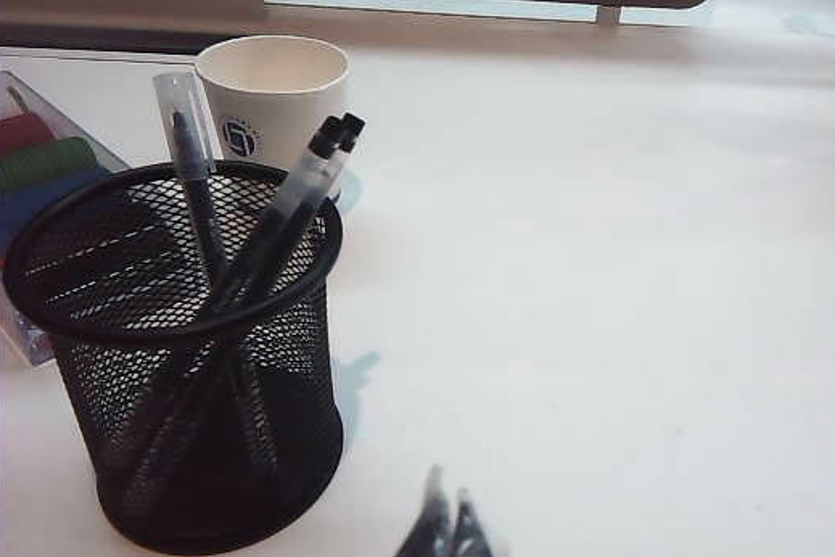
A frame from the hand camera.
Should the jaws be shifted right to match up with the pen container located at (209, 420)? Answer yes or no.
No.
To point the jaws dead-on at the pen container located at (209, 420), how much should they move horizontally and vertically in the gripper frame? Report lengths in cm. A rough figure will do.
left: 8; down: 7
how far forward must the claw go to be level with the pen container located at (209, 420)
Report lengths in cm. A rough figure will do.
8
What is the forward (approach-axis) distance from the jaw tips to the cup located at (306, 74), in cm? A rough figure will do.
31
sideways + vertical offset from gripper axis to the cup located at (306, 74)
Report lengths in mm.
left: 110; down: 52
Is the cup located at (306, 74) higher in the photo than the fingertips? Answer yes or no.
Yes.
